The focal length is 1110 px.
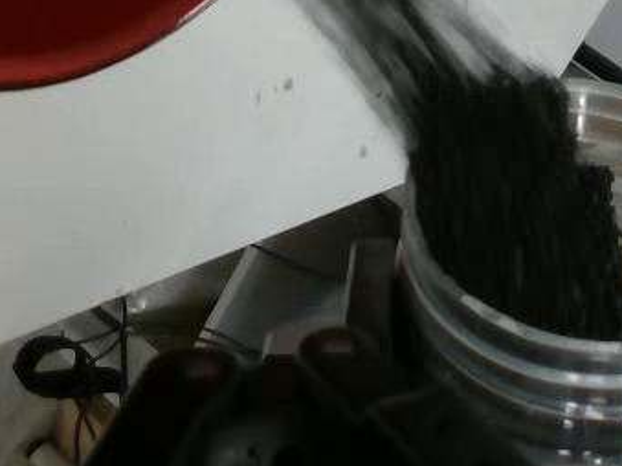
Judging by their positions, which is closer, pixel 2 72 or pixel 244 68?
pixel 2 72

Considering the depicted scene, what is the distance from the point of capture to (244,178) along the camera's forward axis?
0.517 m

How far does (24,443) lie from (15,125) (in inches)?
67.70

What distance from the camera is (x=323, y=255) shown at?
1.662 m

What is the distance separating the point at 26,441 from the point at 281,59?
1.649 meters

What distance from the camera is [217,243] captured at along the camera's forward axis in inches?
21.28

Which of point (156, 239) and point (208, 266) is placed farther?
point (208, 266)

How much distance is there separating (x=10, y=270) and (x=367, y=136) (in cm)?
24.4

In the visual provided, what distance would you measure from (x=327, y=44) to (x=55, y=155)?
15.3 centimetres

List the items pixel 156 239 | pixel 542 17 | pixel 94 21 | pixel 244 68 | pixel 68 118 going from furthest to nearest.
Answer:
pixel 542 17
pixel 156 239
pixel 244 68
pixel 68 118
pixel 94 21

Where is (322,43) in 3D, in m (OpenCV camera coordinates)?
(0.005, -0.084, 0.488)

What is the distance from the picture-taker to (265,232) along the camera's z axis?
579mm

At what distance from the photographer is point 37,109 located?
365 millimetres

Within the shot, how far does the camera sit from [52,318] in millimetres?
463

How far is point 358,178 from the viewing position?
25.05 inches

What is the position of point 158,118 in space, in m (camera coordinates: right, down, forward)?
(-0.058, -0.044, 0.423)

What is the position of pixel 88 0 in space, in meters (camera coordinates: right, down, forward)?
(-0.053, -0.055, 0.265)

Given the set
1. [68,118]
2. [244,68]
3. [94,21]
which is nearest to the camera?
[94,21]

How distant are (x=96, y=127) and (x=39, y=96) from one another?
0.038m

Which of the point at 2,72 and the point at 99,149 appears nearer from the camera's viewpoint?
the point at 2,72

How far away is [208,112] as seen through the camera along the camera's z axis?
449 mm

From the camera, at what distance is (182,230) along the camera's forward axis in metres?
0.502
